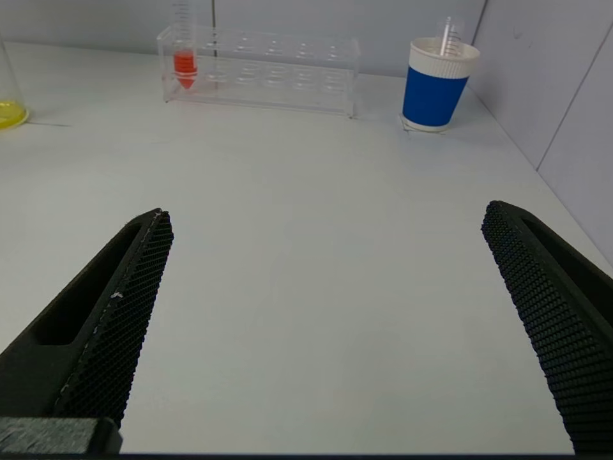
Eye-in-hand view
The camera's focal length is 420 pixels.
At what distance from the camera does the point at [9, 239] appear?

29.9 centimeters

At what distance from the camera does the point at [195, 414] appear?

21.2 centimeters

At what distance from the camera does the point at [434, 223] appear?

36.4 centimeters

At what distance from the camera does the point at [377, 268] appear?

31.4 centimeters

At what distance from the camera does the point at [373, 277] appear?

30.5 centimeters

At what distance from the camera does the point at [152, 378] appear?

22.6 centimeters

